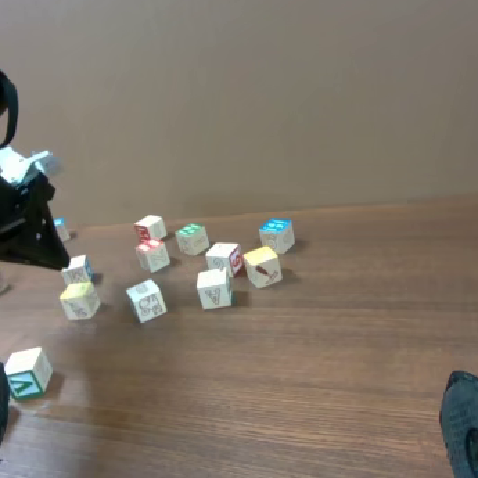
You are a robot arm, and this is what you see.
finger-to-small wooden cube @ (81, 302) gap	428 mm
